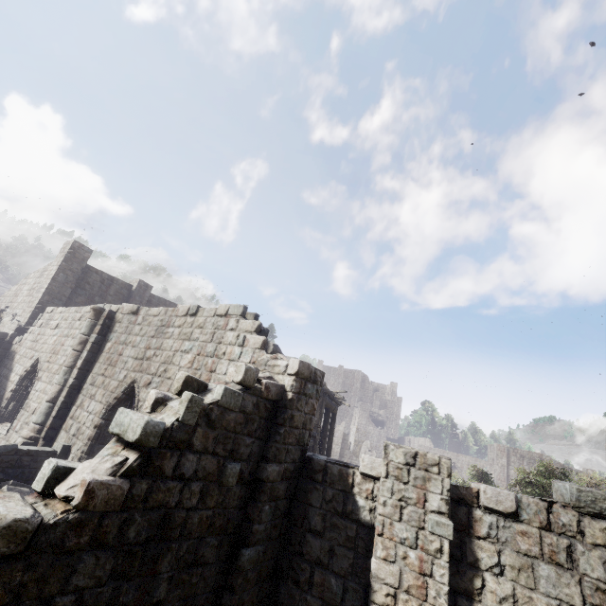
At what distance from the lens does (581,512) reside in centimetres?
545

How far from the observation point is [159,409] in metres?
4.95

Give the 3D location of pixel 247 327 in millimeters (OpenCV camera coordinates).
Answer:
(-1584, 690, 8664)

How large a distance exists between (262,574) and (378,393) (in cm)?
6838

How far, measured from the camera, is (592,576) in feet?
16.8

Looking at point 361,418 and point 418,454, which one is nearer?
point 418,454

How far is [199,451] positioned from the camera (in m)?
5.08

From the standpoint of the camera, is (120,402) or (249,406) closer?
(249,406)

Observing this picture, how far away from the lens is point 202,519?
202 inches

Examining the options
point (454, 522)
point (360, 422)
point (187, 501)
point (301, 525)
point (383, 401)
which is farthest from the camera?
point (383, 401)

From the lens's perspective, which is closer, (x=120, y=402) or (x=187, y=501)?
(x=187, y=501)

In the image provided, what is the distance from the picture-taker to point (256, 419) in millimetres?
6215

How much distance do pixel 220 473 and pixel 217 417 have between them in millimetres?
1036

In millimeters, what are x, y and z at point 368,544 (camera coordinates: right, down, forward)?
(1323, 4862, 6090)

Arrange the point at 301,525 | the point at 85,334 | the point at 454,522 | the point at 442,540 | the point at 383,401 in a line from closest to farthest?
the point at 442,540
the point at 454,522
the point at 301,525
the point at 85,334
the point at 383,401

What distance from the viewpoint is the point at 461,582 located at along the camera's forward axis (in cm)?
550

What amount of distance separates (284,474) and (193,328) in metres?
5.39

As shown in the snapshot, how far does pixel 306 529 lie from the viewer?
6.50 metres

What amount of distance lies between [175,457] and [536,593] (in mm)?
6530

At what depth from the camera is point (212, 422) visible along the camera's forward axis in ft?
17.4

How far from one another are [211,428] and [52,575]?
2.41 metres

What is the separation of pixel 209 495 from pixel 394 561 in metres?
3.60

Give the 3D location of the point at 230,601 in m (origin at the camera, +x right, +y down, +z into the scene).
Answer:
(-1.28, 5.29, 5.37)
